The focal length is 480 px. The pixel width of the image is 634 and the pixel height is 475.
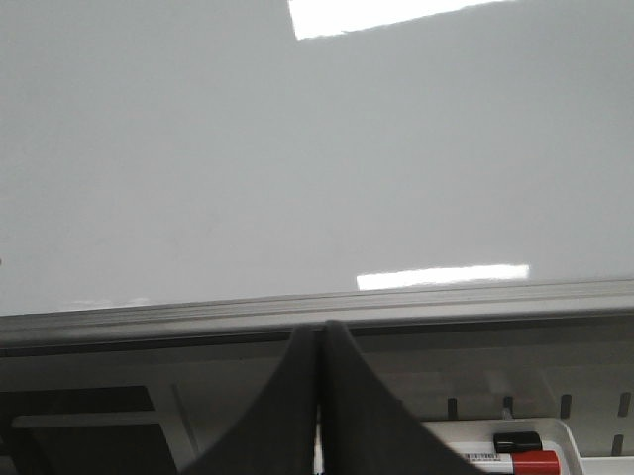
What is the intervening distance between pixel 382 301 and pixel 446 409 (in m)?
0.138

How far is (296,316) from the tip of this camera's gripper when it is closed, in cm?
18.1

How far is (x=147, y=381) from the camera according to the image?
370 mm

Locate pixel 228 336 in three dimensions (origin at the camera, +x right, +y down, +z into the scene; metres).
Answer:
(-0.058, 0.069, 0.303)

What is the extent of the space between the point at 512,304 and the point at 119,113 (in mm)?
275

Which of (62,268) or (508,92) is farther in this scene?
(62,268)

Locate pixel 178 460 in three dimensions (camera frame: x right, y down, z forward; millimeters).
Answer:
(-118, 194, 407)

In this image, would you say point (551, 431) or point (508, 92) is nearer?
point (508, 92)

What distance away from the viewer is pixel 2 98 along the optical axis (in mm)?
343

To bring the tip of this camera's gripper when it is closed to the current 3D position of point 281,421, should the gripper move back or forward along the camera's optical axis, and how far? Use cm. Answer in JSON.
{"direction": "back", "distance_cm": 4.3}

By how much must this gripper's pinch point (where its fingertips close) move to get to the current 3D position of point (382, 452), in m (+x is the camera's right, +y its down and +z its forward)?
(0.008, -0.002, -0.052)

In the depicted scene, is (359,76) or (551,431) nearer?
(359,76)

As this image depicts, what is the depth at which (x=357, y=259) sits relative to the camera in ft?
0.968

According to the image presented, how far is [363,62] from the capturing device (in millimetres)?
298

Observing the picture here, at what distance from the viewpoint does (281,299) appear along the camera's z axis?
0.301m

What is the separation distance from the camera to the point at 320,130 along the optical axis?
0.987ft

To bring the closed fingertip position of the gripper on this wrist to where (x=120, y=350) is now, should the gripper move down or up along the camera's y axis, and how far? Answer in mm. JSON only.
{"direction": "down", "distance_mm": 50}

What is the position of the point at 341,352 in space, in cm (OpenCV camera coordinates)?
(0.4, 2.5, 9.7)

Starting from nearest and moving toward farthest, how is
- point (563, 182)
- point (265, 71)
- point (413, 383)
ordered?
point (563, 182) → point (265, 71) → point (413, 383)

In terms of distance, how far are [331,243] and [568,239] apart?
136mm

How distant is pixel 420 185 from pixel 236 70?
13.8cm

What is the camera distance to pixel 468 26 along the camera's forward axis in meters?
0.287

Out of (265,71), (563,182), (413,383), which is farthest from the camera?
(413,383)

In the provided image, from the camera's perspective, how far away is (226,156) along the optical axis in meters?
0.311

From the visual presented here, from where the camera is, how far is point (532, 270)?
280 millimetres

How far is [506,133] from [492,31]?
0.060 m

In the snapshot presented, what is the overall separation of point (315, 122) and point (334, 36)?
0.054 meters
